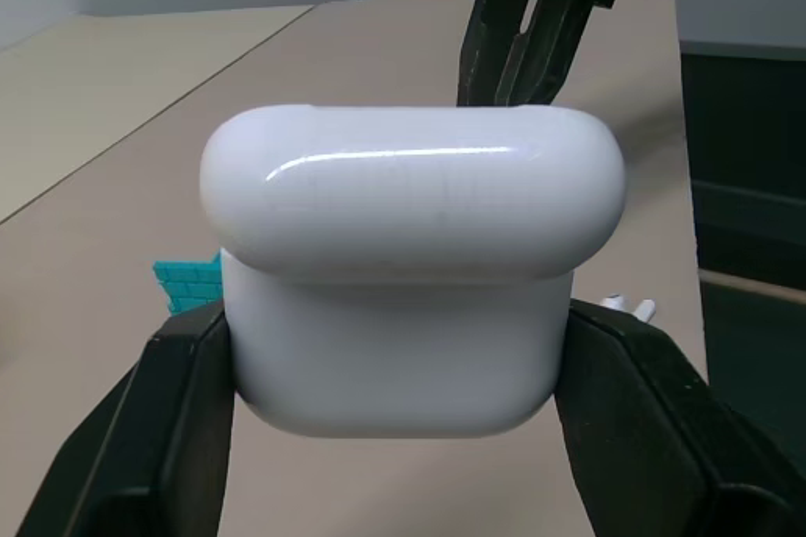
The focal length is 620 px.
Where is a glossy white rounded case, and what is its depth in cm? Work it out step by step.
Pixel: (414, 278)
Endpoints: (222, 271), (572, 271)
Span in the image = 572 - 222 = 350 px
Physical span: about 4.5 cm
Distance = focal length * physical span / span in the image = 620 * 4.5 / 350 = 8.0 cm
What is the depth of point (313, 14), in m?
0.705
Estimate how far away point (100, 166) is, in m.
0.427
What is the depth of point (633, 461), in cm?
7.0
